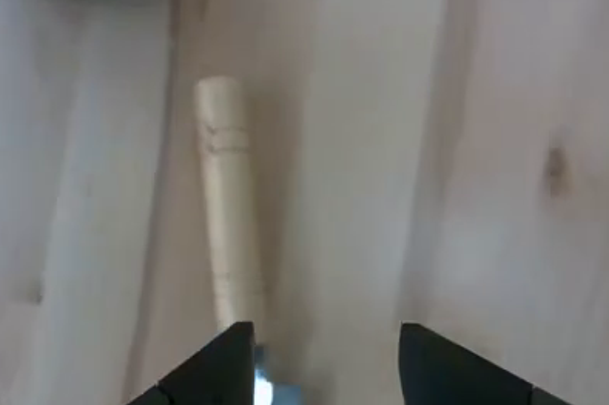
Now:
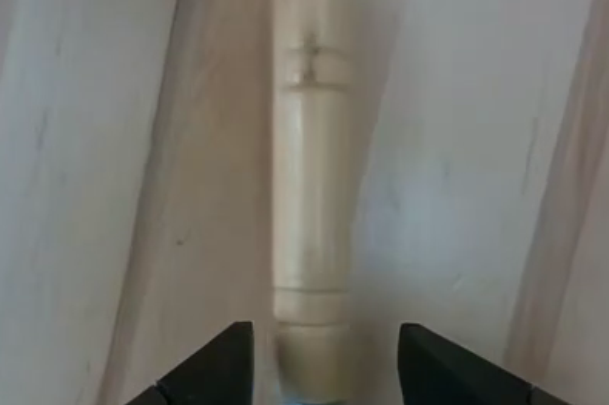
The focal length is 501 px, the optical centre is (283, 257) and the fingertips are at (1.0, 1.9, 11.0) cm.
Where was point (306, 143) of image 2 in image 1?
[223, 185]
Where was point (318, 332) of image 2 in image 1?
[242, 300]
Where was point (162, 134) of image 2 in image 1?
[157, 183]
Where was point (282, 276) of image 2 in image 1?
[218, 270]
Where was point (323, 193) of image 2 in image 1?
[236, 215]
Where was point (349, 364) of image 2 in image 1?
[271, 319]
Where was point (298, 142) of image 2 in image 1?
[217, 185]
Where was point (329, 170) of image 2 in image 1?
[239, 200]
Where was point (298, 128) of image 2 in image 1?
[216, 176]
